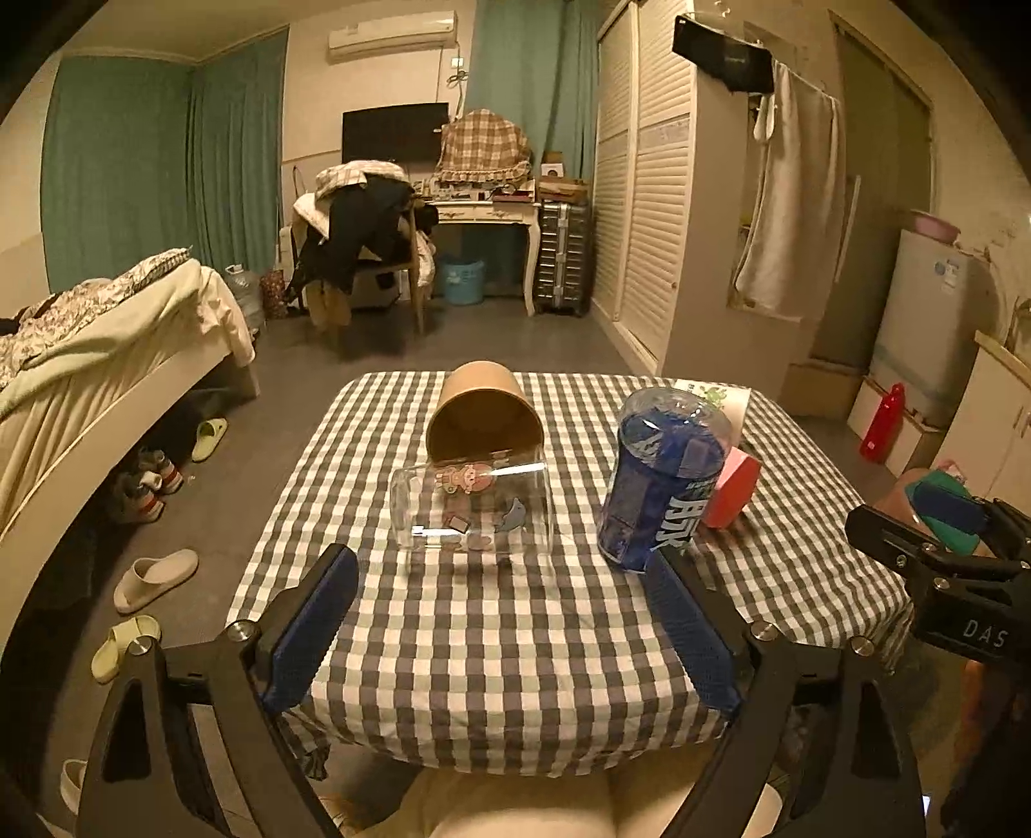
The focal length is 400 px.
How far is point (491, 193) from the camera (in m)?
2.024
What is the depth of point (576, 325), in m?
2.253
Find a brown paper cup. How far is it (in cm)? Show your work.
Pixel: (484, 414)
Opposite edges: (431, 417), (527, 401)
Apparent size = √((527 − 431)² + (417 − 401)²) = 97 px
Physical size ≈ 7.6 cm
Depth = focal length × physical size / apparent size = 400 × 7.6 / 97 = 31.3 cm
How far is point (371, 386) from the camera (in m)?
0.449
